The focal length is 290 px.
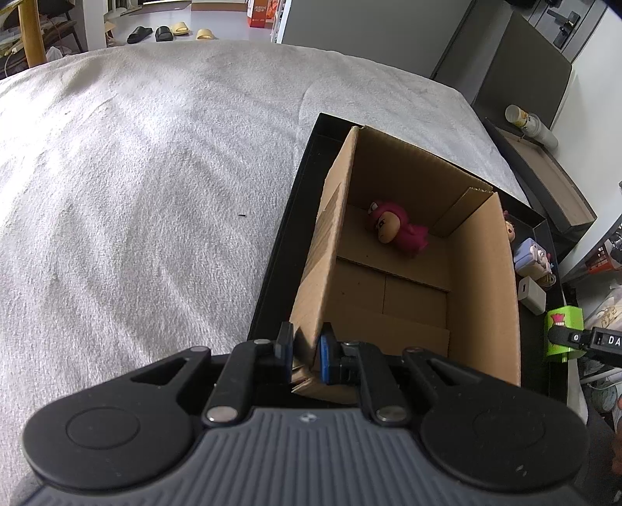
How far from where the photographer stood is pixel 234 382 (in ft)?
0.246

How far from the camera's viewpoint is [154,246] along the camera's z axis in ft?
0.671

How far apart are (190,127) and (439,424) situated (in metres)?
0.317

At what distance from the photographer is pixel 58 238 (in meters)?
0.183

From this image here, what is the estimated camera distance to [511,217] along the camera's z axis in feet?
1.060

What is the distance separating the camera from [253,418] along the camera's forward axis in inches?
2.47

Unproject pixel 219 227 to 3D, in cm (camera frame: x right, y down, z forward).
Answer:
(-6.5, -2.7, 22.4)

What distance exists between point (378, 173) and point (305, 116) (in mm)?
152

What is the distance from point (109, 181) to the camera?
0.720 feet

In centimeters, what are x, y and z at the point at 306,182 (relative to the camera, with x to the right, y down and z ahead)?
(0.4, -7.4, 26.4)

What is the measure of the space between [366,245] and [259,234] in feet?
0.293

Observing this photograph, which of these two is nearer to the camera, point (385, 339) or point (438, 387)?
point (438, 387)

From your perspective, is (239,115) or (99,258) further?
(239,115)

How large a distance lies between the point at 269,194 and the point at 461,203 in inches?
6.72

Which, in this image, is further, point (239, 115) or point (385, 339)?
point (239, 115)

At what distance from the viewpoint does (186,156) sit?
0.814 ft

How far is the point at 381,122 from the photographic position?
34.5 cm
